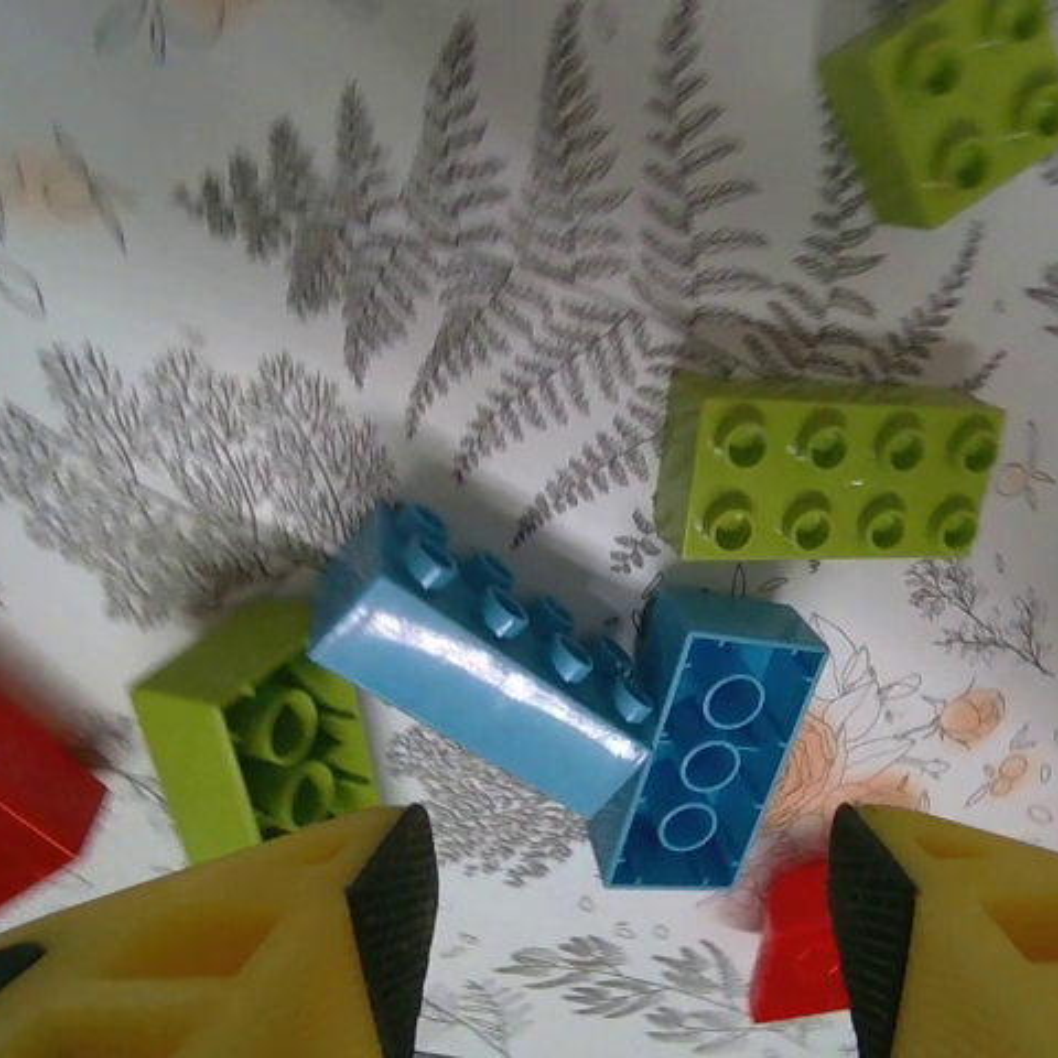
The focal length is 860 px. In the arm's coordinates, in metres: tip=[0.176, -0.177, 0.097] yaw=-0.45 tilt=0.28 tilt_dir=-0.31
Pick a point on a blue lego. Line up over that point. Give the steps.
Blue lego: at (424, 627)
Spot straight below the gripper: (511, 544)
Offset right in the picture: about -0.019 m
Offset up in the picture: about 0.000 m
Picture right, in the arm's axes = (cos(yaw), sin(yaw)) = (cos(-0.45), sin(-0.45)) = (0.900, -0.435)
Picture up, in the arm's axes = (-sin(yaw), cos(yaw)) = (0.435, 0.900)
Move = offset right * picture right + offset up * picture up = -0.019 * (0.900, -0.435) + 0.000 * (0.435, 0.900) = (-0.017, 0.008) m
Goal = tip + move = (0.176, -0.177) + (-0.017, 0.008) = (0.159, -0.169) m
Distance to move = sqrt((-0.017)^2 + 0.008^2) = 0.019 m
Lined up before the move (within 0.02 m)? 0.019 < 0.02, so yes
